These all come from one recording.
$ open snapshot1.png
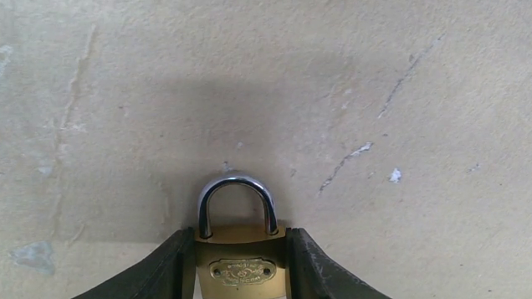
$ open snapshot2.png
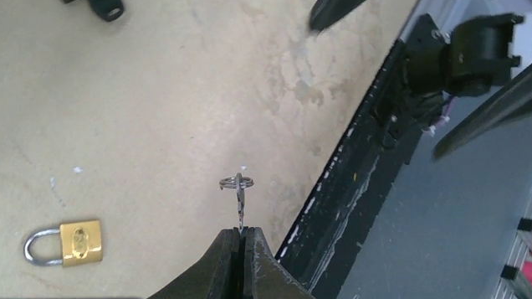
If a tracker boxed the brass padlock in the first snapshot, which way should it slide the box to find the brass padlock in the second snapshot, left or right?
Left
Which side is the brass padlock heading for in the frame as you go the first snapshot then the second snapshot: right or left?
Left
